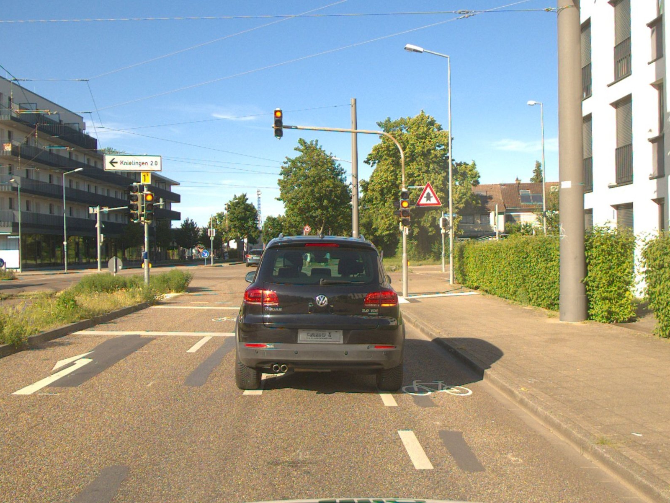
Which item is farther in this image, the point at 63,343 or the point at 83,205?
the point at 83,205

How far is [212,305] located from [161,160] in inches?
216

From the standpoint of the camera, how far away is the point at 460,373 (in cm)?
865

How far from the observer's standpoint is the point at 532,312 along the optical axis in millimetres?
14743

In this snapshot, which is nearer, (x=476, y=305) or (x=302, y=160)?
(x=476, y=305)

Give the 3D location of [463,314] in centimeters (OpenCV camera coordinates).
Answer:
(286, 133, 1505)

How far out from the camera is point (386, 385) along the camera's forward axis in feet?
24.3

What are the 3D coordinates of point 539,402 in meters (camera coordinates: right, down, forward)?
(1.96, 1.38, 6.51)

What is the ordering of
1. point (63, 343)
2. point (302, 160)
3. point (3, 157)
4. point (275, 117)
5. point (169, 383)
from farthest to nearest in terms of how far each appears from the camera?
point (302, 160), point (3, 157), point (275, 117), point (63, 343), point (169, 383)

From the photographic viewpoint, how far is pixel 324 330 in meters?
6.82

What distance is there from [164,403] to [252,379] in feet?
3.12

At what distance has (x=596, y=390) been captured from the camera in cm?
685

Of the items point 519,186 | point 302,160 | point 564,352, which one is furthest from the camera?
point 519,186

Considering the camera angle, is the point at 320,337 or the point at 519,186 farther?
the point at 519,186

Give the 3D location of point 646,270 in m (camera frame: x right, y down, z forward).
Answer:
(5.05, 0.30, 10.93)

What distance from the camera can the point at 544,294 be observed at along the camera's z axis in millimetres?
15602

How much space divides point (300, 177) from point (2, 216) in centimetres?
2800

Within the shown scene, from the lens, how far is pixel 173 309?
17507 mm

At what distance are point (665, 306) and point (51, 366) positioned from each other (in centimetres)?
900

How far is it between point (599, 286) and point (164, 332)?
823cm

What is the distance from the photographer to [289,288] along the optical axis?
22.5 feet

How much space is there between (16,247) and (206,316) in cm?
5040

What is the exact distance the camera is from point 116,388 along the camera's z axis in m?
7.50
